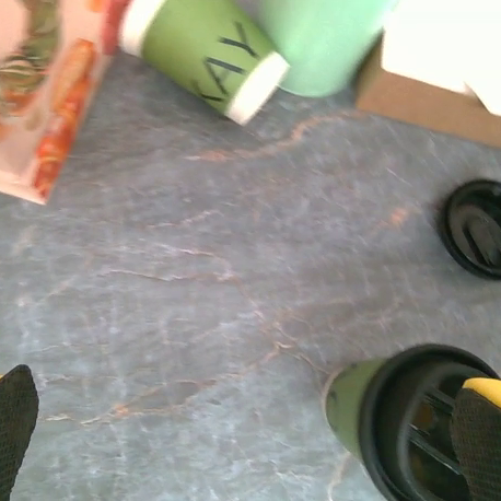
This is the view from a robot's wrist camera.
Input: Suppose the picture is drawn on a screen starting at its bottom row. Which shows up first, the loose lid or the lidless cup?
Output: the loose lid
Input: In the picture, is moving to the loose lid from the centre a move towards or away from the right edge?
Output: towards
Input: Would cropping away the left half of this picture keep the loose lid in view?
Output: yes
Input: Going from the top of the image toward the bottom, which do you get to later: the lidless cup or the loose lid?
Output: the loose lid
